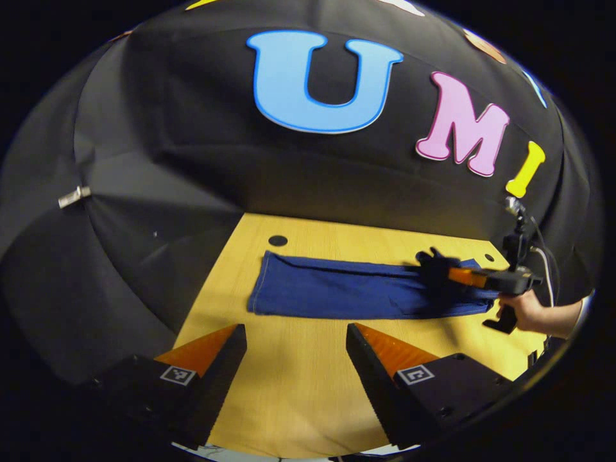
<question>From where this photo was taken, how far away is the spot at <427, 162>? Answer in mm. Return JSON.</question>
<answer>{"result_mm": 463}</answer>
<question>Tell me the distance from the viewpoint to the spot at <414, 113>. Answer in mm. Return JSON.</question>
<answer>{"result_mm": 365}</answer>
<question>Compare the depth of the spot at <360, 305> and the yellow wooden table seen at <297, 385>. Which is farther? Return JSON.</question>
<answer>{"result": "spot at <360, 305>"}</answer>
